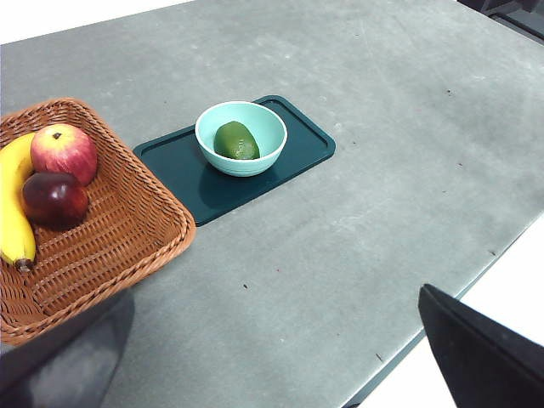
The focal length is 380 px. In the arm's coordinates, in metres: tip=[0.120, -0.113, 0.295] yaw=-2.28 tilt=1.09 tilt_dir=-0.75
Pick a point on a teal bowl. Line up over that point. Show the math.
Teal bowl: at (271, 133)
Going straight down, the gripper lands: below the picture
Gap right in the picture: about 0.007 m
Gap up in the picture: about 0.374 m
Picture right, in the arm's axes = (cos(yaw), sin(yaw)) = (cos(-2.28), sin(-2.28)) = (-0.651, -0.759)
Picture up, in the arm's axes = (-sin(yaw), cos(yaw)) = (0.759, -0.651)
Move = gap right * picture right + gap up * picture up = 0.007 * (-0.651, -0.759) + 0.374 * (0.759, -0.651) = (0.279, -0.249) m
Goal = tip + move = (0.120, -0.113) + (0.279, -0.249) = (0.399, -0.362) m
Distance to move = sqrt(0.279^2 + (-0.249)^2) = 0.374 m
Already lined up (within 0.02 m)? 0.374 >= 0.02, so no
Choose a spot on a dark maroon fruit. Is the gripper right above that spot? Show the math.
Dark maroon fruit: at (55, 200)
Going straight down, the gripper lands: below the picture
Gap right in the picture: about -0.218 m
Gap up in the picture: about 0.214 m
Picture right, in the arm's axes = (cos(yaw), sin(yaw)) = (cos(-2.28), sin(-2.28)) = (-0.651, -0.759)
Picture up, in the arm's axes = (-sin(yaw), cos(yaw)) = (0.759, -0.651)
Move = gap right * picture right + gap up * picture up = -0.218 * (-0.651, -0.759) + 0.214 * (0.759, -0.651) = (0.304, 0.026) m
Goal = tip + move = (0.120, -0.113) + (0.304, 0.026) = (0.424, -0.087) m
Distance to move = sqrt(0.304^2 + 0.026^2) = 0.305 m
Lined up (within 0.02 m)? 0.305 >= 0.02, so no
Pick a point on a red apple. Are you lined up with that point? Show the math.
Red apple: at (64, 152)
Going straight down, the gripper lands: below the picture
Gap right in the picture: about -0.225 m
Gap up in the picture: about 0.273 m
Picture right, in the arm's axes = (cos(yaw), sin(yaw)) = (cos(-2.28), sin(-2.28)) = (-0.651, -0.759)
Picture up, in the arm's axes = (-sin(yaw), cos(yaw)) = (0.759, -0.651)
Move = gap right * picture right + gap up * picture up = -0.225 * (-0.651, -0.759) + 0.273 * (0.759, -0.651) = (0.354, -0.007) m
Goal = tip + move = (0.120, -0.113) + (0.354, -0.007) = (0.474, -0.120) m
Distance to move = sqrt(0.354^2 + (-0.007)^2) = 0.354 m
Lined up (within 0.02 m)? 0.354 >= 0.02, so no
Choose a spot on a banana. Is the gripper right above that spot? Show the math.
Banana: at (13, 205)
Going straight down, the gripper lands: below the picture
Gap right in the picture: about -0.267 m
Gap up in the picture: about 0.215 m
Picture right, in the arm's axes = (cos(yaw), sin(yaw)) = (cos(-2.28), sin(-2.28)) = (-0.651, -0.759)
Picture up, in the arm's axes = (-sin(yaw), cos(yaw)) = (0.759, -0.651)
Move = gap right * picture right + gap up * picture up = -0.267 * (-0.651, -0.759) + 0.215 * (0.759, -0.651) = (0.337, 0.063) m
Goal = tip + move = (0.120, -0.113) + (0.337, 0.063) = (0.457, -0.050) m
Distance to move = sqrt(0.337^2 + 0.063^2) = 0.343 m
Lined up (within 0.02 m)? 0.343 >= 0.02, so no
